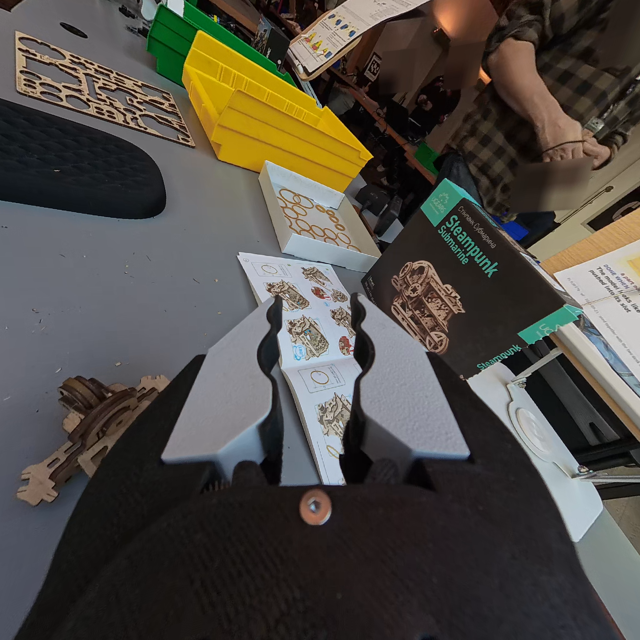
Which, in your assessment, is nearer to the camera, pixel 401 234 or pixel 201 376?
pixel 201 376

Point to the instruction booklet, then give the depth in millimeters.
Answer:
[311,346], 268 millimeters

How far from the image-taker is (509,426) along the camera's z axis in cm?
37.8

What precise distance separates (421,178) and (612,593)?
2.37 meters

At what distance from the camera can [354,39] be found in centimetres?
88.3

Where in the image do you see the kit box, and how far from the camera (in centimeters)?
(460,287), 27.4 centimeters

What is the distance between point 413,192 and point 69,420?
261.8 centimetres

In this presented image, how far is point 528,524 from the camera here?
0.168ft

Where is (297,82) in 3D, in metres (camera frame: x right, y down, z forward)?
(-0.101, -1.072, 1.211)

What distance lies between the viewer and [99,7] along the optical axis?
0.58m

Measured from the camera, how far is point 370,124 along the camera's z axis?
2.60 m

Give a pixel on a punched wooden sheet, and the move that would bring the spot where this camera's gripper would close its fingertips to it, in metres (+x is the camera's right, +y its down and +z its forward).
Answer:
(93, 90), offset (-0.304, -0.297, 0.209)

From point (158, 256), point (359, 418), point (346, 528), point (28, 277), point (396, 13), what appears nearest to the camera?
point (346, 528)

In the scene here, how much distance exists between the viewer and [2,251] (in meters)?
0.19

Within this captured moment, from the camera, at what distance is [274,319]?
0.398 feet

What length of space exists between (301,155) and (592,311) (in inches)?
18.25

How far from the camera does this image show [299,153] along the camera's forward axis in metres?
0.46

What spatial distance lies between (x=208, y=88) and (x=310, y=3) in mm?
5525

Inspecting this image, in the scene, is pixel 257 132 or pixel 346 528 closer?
pixel 346 528

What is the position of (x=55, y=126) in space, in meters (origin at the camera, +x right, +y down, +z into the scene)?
(-0.254, -0.186, 0.258)
